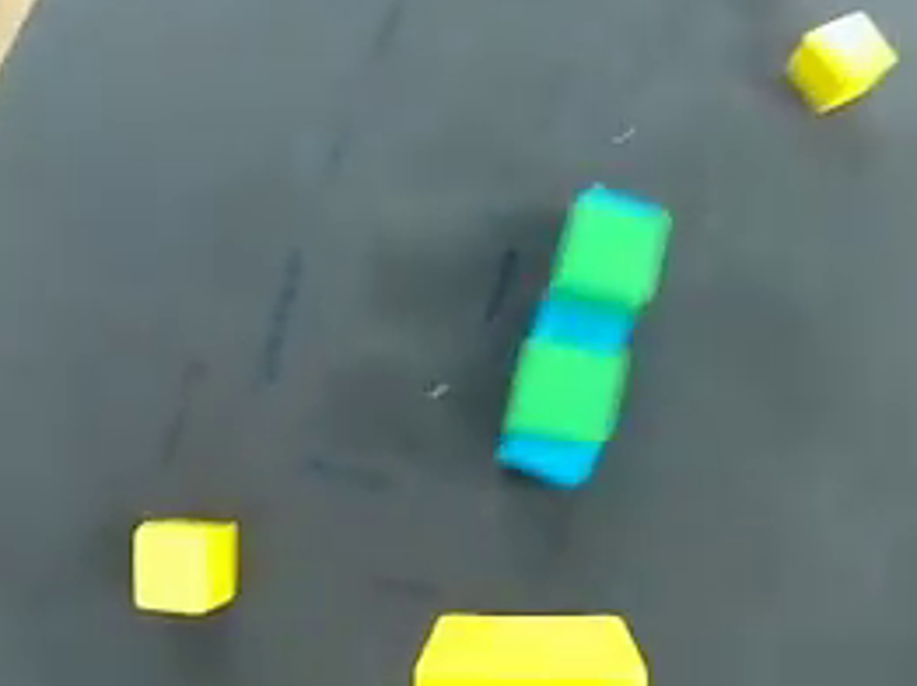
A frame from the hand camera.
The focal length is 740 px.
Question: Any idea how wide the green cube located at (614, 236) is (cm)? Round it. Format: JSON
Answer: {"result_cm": 3}

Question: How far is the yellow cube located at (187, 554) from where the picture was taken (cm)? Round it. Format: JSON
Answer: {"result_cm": 25}

